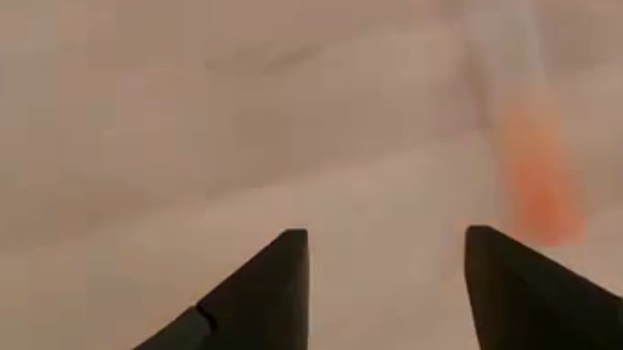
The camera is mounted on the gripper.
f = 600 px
the spoon located at (498,8) distance from viewpoint (meters): 0.256
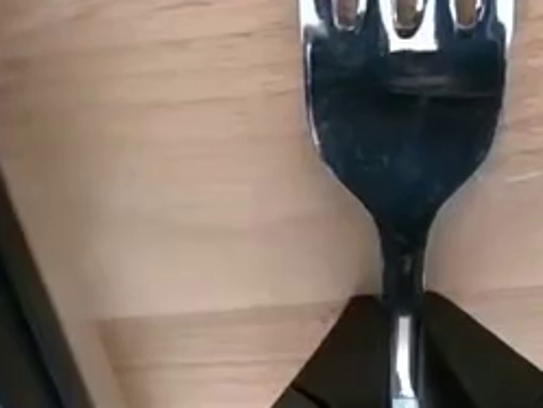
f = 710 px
the surface at (145,5) distance from viewpoint (meters): 0.094
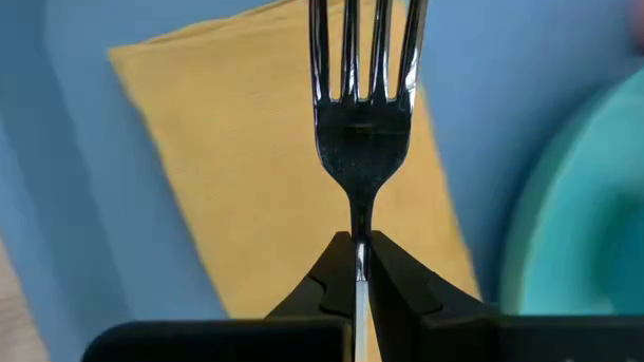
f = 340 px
the napkin located at (248,169) distance from viewpoint (meters): 0.150
